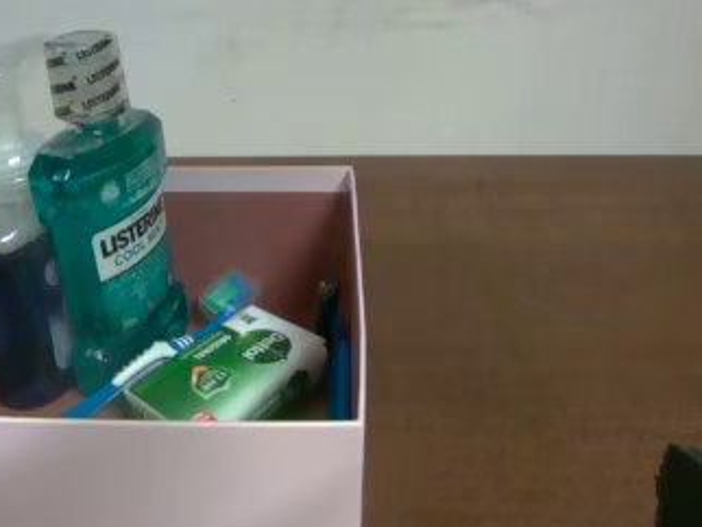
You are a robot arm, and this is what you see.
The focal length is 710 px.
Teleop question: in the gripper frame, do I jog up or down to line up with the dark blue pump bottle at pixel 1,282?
down

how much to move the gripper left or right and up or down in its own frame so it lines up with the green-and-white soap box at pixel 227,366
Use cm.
left 2.7; down 12.7

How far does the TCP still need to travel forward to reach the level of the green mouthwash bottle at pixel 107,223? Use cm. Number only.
21.4

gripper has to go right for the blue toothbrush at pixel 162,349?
No.

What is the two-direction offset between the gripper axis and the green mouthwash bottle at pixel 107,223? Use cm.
left 7.8; down 5.5

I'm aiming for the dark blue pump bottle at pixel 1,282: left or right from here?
left

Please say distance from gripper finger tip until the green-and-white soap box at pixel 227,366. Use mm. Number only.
245

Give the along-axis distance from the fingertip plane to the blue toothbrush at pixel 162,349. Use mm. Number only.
223

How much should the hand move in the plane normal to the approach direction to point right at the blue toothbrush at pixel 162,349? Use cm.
left 6.0; down 12.7

